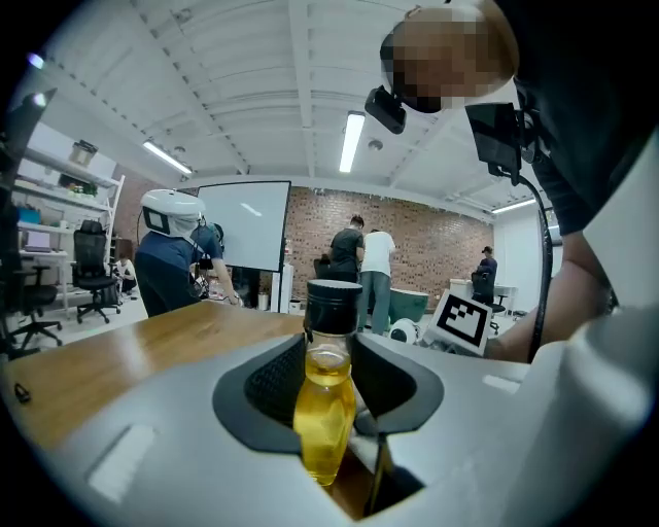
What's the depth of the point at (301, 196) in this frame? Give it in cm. approx. 306.3 centimeters
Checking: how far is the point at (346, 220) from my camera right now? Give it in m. approx. 3.105 meters
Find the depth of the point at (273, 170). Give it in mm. approx. 3112 millimeters
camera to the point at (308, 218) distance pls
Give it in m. approx. 3.046 meters
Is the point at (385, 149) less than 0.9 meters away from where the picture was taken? no
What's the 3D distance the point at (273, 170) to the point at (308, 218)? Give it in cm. approx. 146.1 centimeters
